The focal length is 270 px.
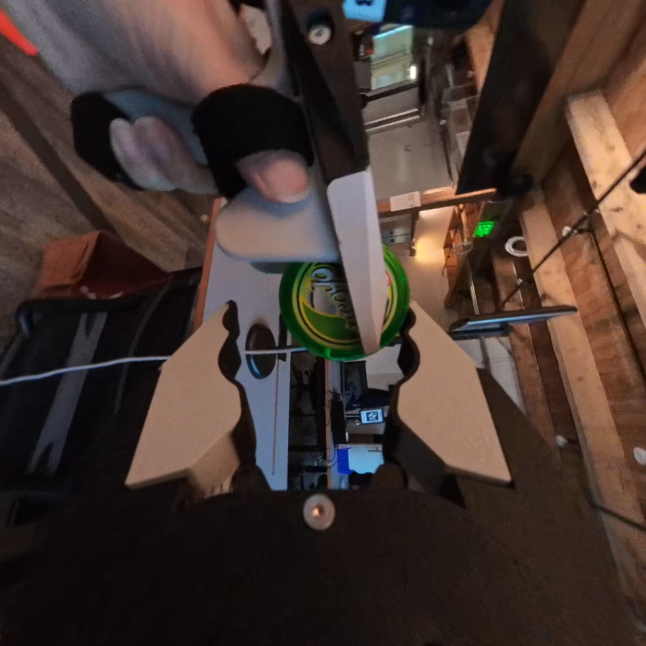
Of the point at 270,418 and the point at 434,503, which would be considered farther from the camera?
the point at 270,418

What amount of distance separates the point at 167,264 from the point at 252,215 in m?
1.981

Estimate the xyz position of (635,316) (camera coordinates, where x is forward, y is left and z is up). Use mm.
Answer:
(2416, -2782, 61)

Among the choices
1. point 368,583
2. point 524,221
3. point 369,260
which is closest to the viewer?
point 368,583

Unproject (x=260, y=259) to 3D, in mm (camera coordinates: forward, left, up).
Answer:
(103, 23, 24)

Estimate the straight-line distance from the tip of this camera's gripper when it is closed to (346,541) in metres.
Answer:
0.118

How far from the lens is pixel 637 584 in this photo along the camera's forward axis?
2398 mm

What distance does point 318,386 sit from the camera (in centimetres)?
260.3

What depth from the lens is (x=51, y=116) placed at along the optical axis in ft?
3.954

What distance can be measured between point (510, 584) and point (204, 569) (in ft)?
0.157

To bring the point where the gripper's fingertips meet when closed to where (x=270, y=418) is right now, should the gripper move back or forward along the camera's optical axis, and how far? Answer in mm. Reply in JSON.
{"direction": "forward", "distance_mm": 1117}

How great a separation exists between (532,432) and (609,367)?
3.949m

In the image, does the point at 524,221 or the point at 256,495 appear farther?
the point at 524,221

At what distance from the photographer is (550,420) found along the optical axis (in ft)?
12.803

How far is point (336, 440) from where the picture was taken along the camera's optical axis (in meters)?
2.404

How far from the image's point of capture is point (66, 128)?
126.0 cm

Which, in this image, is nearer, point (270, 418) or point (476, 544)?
point (476, 544)

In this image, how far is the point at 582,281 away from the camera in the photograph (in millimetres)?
3027

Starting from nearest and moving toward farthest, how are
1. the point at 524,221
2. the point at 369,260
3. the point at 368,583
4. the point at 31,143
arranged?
1. the point at 368,583
2. the point at 369,260
3. the point at 31,143
4. the point at 524,221

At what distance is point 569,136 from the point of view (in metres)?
3.030

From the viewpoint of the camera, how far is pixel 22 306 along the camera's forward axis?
0.761m

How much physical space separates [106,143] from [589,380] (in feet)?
13.543

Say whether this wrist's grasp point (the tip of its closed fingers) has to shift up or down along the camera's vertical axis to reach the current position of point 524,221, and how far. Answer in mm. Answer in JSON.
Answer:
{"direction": "up", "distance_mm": 1346}

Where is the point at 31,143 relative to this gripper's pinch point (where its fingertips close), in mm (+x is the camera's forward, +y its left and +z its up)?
(973, 1211, 731)

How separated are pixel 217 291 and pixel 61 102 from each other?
1.255m

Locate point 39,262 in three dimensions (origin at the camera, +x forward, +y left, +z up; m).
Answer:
(1.121, 1.174, 0.248)

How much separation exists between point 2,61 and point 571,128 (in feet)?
13.190
